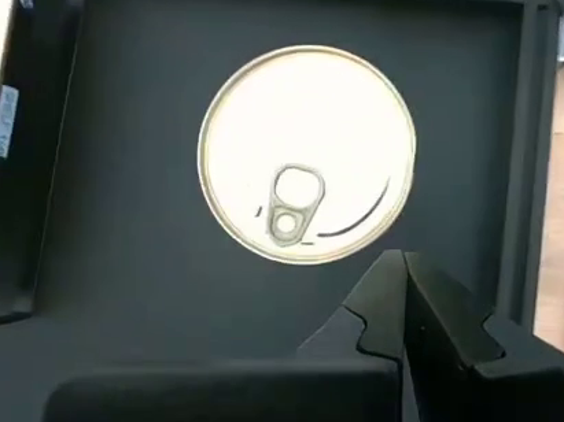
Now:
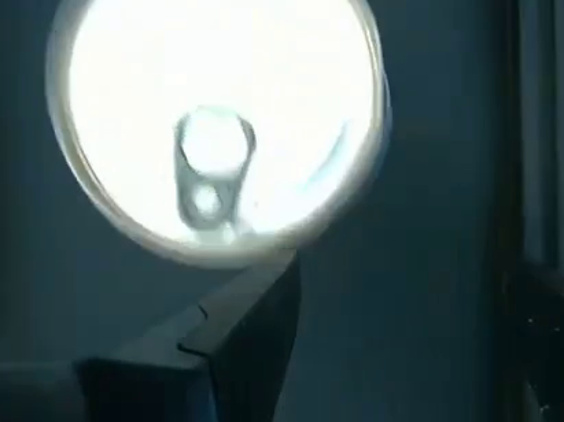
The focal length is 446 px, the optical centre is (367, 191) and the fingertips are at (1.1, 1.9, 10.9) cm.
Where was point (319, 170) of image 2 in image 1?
[363, 218]
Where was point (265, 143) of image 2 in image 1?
[330, 195]
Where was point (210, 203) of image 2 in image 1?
[289, 229]
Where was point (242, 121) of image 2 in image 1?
[319, 177]
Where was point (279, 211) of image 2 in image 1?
[333, 241]
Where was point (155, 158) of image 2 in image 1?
[257, 192]
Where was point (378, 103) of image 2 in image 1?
[408, 177]
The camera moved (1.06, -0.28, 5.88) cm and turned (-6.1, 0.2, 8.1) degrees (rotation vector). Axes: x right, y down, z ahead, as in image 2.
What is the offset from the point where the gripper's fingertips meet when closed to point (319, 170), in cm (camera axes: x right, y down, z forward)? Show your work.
Same point in image 1: (363, 218)
Lens distortion: small
Corrected for the turn = (363, 218) rotated by (6.1, -0.2, -8.1) degrees = (362, 171)
Shift in x = 362 - 319 = 43 px
Pixels from centre = 362 - 367 = -5 px
Depth = (focal length · move right - pixels from centre · move ahead) / shift = (446 · 1.06 - (-5) · 5.88) / 43 = (472.76 - (-29.4)) / 43 = 502.16 / 43 = 11.7 cm
Right of the camera = (x - centre x) · depth / focal length = (319 - 367) · 11.7 / 446 = -1.3 cm
Down from the camera = (y - centre y) · depth / focal length = (170 - 191) · 11.7 / 446 = -0.6 cm
Offset = (right, down, depth) - fingertips = (-1.3, -0.6, 11.7) - (1.1, 1.9, 10.9) = (-2.4, -2.5, 0.8) cm
Between the fingers? no
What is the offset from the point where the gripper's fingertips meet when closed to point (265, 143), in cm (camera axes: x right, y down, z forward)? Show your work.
Same point in image 1: (330, 195)
Lens distortion: small
Corrected for the turn = (330, 195) rotated by (6.1, -0.2, -8.1) degrees = (326, 153)
Shift in x = 326 - 265 = 61 px
Pixels from centre = 326 - 367 = -41 px
Depth = (focal length · move right - pixels from centre · move ahead) / shift = (446 · 1.06 - (-41) · 5.88) / 61 = (472.76 - (-241.08)) / 61 = 713.84 / 61 = 11.7 cm
Right of the camera = (x - centre x) · depth / focal length = (265 - 367) · 11.7 / 446 = -2.7 cm
Down from the camera = (y - centre y) · depth / focal length = (143 - 191) · 11.7 / 446 = -1.3 cm
Offset = (right, down, depth) - fingertips = (-2.7, -1.3, 11.7) - (1.1, 1.9, 10.9) = (-3.8, -3.2, 0.8) cm
Between the fingers? no
